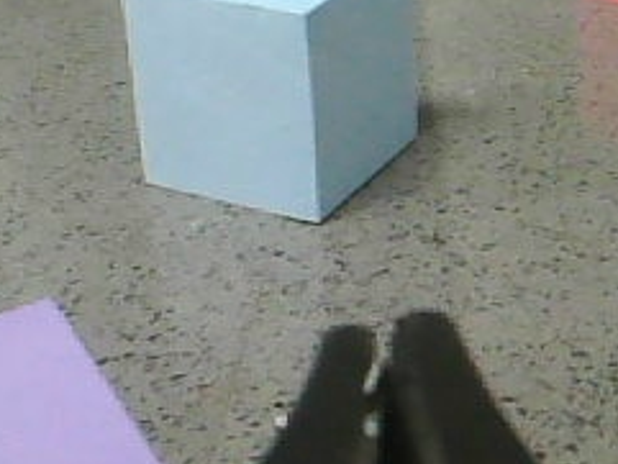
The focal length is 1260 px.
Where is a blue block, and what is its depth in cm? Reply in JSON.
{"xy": [270, 37], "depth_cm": 32.9}
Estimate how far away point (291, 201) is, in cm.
34.5
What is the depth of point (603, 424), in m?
0.260
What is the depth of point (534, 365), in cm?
28.0
